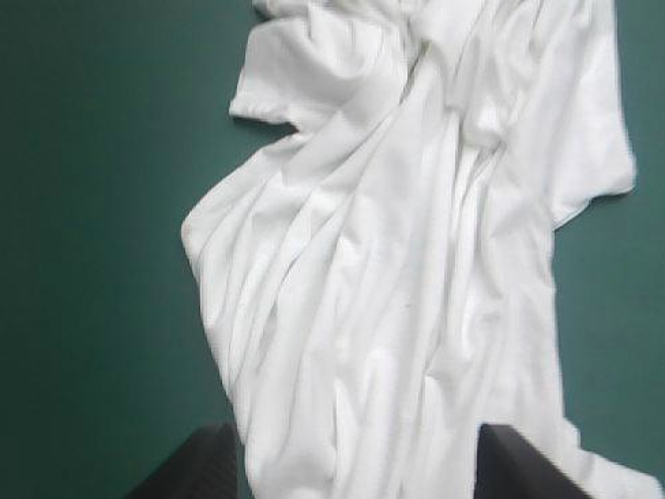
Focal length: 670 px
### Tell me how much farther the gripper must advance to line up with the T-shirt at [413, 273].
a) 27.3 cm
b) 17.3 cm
a

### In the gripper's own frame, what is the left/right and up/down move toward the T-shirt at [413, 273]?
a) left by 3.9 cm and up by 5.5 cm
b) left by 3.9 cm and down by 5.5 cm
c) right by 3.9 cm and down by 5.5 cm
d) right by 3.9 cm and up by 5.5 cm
c

